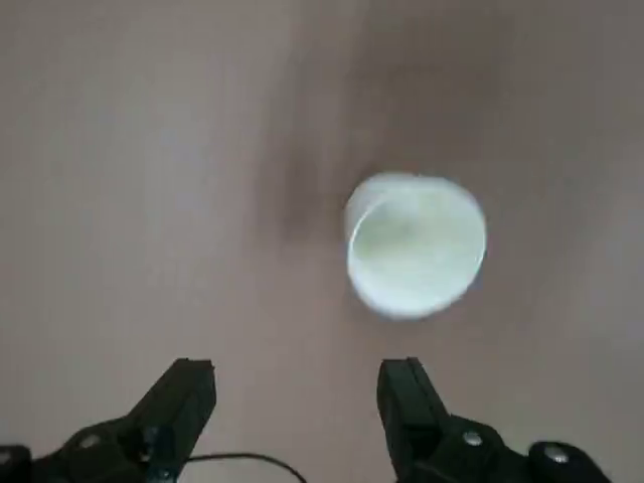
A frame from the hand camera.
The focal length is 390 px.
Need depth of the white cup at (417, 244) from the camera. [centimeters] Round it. 27 cm
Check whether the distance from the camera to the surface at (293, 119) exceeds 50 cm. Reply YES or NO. NO
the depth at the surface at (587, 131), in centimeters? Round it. 28 cm
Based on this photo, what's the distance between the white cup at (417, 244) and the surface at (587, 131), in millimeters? 151 mm
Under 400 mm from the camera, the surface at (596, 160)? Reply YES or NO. YES
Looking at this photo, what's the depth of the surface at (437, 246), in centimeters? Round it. 25 cm
